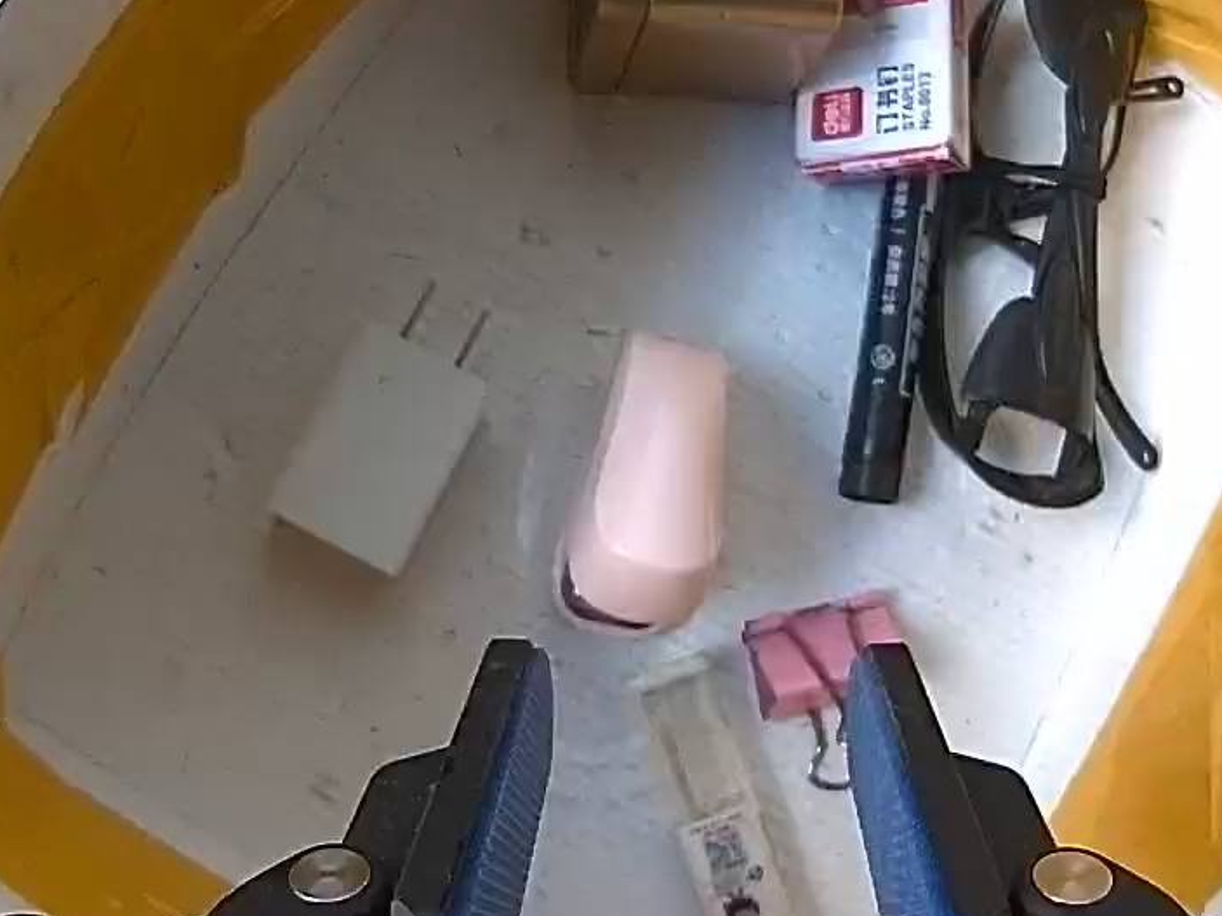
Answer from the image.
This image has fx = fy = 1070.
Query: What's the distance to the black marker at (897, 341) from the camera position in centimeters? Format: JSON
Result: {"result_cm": 23.4}
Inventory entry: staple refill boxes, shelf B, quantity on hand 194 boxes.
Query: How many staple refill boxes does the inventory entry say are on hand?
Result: The entry says 194 boxes are on hand.
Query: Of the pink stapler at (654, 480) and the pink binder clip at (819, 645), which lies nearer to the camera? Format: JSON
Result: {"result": "pink stapler"}
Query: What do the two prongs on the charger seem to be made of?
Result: The prongs seem to be made of metal.
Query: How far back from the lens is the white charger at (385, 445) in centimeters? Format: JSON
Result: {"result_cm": 19.9}
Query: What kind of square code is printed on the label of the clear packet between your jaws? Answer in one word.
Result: QR
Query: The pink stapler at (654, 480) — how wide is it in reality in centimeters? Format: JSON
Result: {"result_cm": 2.5}
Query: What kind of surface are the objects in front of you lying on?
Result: They are lying on a scuffed, whitish surface bordered by yellowish-brown tape.
